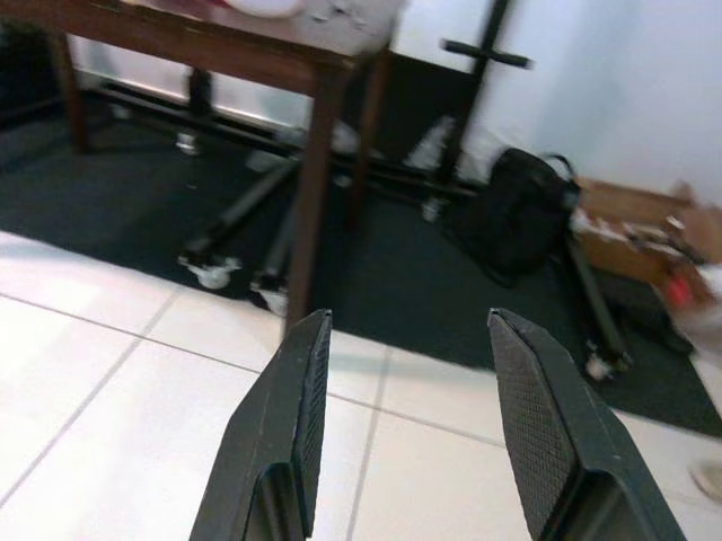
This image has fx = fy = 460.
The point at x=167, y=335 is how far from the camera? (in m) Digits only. 1.014
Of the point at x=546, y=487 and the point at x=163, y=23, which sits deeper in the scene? point at x=163, y=23
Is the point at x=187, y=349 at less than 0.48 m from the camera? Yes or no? no
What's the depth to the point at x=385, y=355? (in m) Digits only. 1.071
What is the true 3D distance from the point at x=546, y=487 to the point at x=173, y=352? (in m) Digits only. 1.009
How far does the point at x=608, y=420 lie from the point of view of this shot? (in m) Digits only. 0.074
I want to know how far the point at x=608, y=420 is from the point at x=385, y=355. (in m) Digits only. 1.015
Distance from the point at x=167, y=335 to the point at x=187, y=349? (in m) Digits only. 0.066
